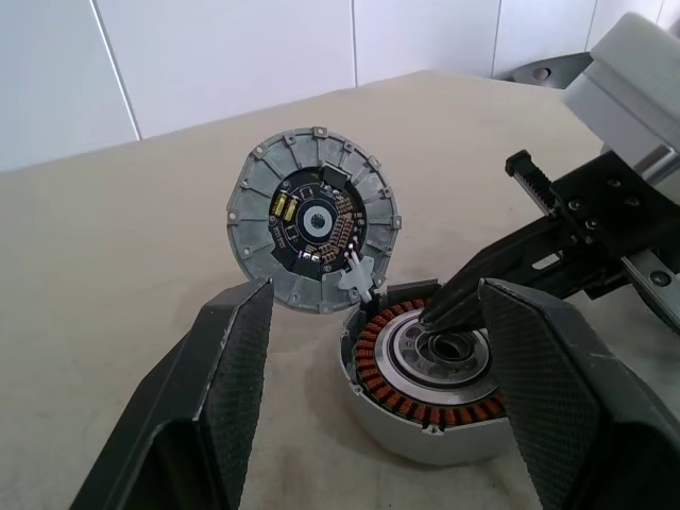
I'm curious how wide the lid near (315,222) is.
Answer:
Approx. 75 millimetres
